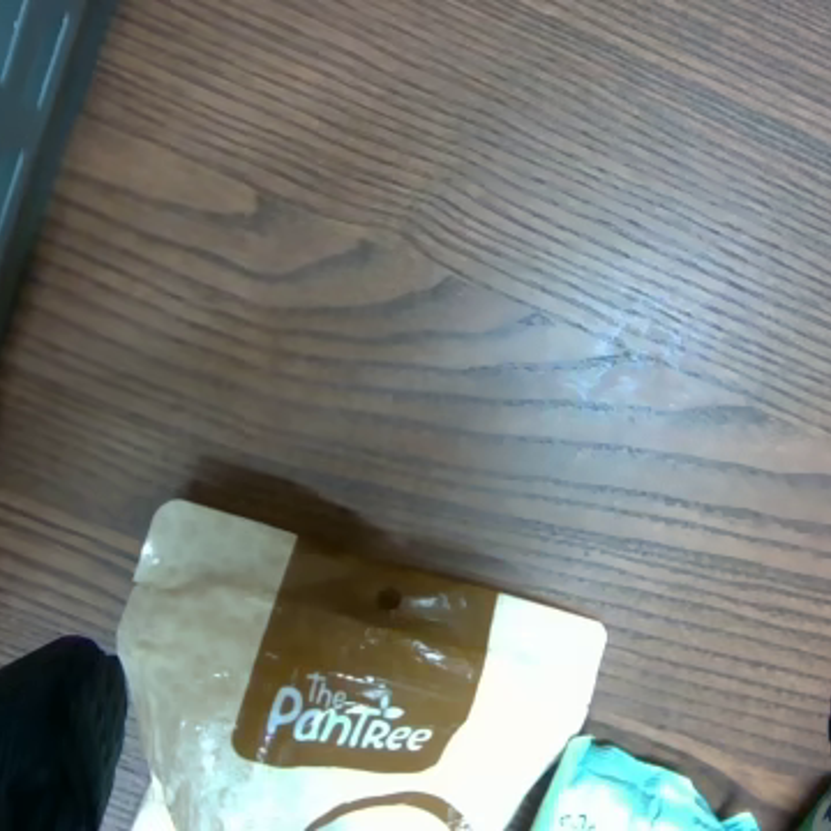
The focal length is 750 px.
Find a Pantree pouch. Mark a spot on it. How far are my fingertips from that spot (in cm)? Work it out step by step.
Where the fingertips would meet: pixel (462, 682), depth: about 9.5 cm
Pantree pouch: pixel (361, 689), depth: about 22.8 cm
Forward = object depth - fingertip depth = 22.8 - 9.5 = 13.3 cm
Right of the fingertips: about -3.2 cm
Down from the fingertips: about 4.9 cm
Straight-line distance = sqrt(forward^2 + right^2 + down^2) = sqrt(13.3^2 + (-3.2)^2 + 4.9^2) = 14.5 cm
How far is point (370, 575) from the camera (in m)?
0.241
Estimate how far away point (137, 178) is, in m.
0.240
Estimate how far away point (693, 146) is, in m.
0.250
